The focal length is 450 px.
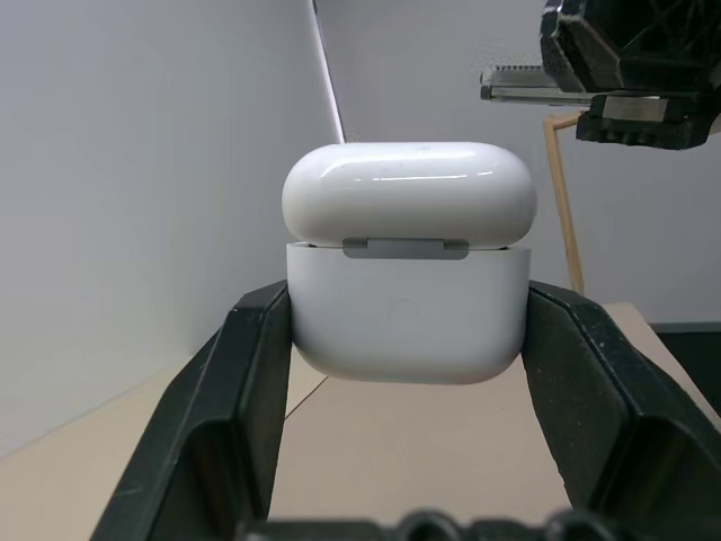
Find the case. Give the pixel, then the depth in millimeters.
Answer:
(406, 272), 84 millimeters

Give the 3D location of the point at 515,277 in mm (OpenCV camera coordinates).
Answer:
(29, 1, 84)

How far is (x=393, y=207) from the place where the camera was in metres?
0.079

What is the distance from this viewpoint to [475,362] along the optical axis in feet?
0.278

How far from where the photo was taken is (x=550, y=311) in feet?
0.268

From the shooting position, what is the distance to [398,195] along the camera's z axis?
0.078 m

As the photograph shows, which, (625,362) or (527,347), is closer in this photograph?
(625,362)

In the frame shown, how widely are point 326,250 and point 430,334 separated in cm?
2.6

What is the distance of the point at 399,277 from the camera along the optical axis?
85 millimetres

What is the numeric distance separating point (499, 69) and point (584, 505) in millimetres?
142

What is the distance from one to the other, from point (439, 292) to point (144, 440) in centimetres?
5.4

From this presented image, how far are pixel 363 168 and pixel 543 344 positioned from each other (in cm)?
4.7

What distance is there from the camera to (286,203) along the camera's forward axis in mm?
83

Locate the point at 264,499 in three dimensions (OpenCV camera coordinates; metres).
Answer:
(-0.015, 0.035, 0.069)

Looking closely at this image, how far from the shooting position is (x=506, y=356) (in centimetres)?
8.5

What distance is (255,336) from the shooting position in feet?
0.240
